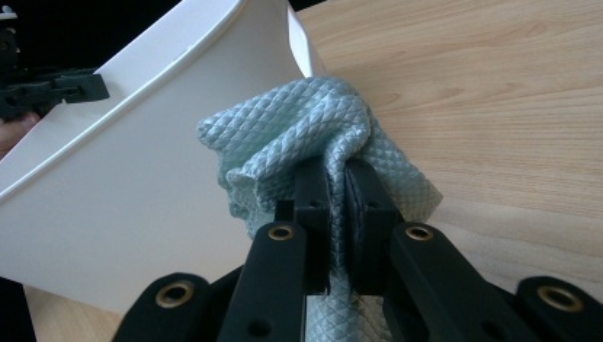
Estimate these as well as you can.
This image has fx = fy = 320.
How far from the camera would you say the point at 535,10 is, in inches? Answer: approx. 10 in
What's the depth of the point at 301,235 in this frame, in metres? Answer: approx. 0.07 m
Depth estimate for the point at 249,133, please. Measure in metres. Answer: approx. 0.09 m
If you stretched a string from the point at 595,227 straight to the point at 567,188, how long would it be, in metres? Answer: approx. 0.02 m
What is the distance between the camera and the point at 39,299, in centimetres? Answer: approx. 41 cm
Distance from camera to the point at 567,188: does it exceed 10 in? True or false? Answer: false
